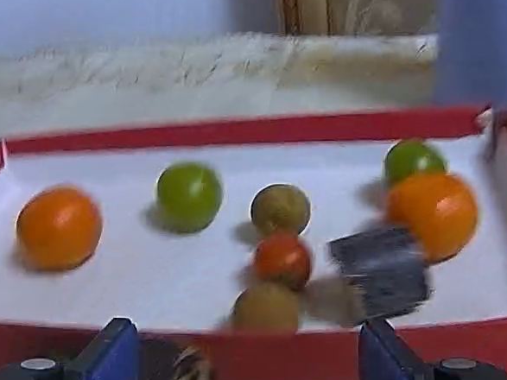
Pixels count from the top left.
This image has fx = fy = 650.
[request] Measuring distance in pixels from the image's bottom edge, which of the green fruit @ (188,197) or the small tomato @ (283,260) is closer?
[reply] The small tomato.
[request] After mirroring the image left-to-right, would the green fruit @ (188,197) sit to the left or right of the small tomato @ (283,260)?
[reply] Right.
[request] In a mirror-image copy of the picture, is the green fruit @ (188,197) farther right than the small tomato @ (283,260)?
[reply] Yes.
